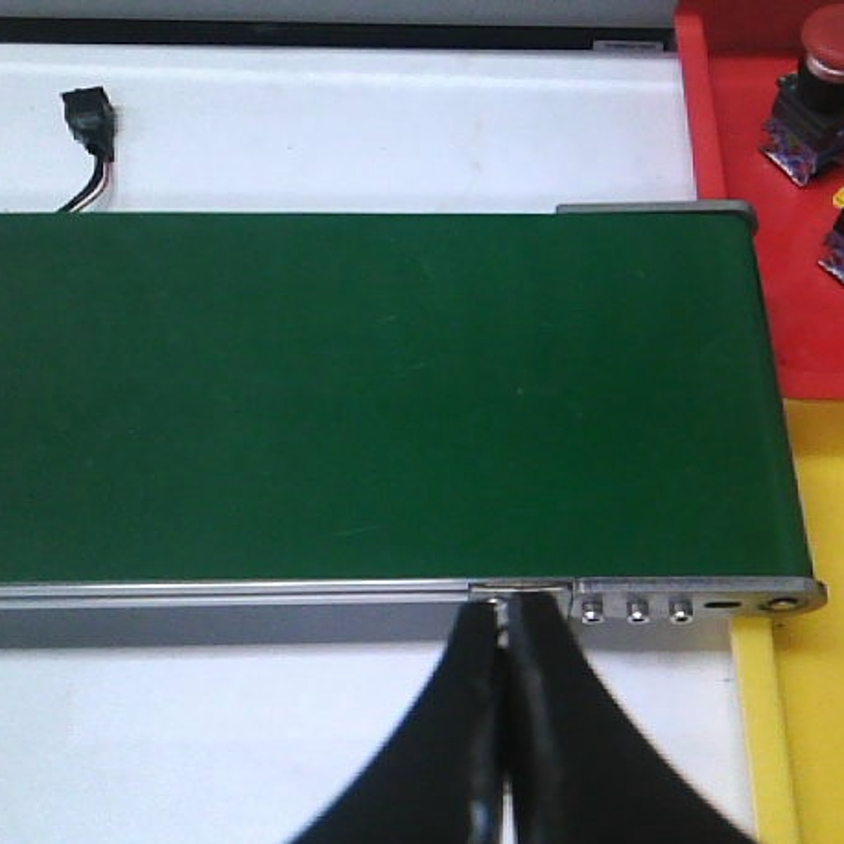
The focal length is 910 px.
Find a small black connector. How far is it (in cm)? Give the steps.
Location: (89, 109)
Opposite edges: (85, 89), (97, 156)
Apparent size = √((97 - 85)² + (156 - 89)²) = 68 px
Actual size ≈ 3.5 cm
Distance = focal length · actual size / apparent size = 910 · 3.5 / 68 = 46.8 cm
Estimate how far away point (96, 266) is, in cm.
33.9
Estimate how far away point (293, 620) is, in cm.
31.1
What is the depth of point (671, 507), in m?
0.297
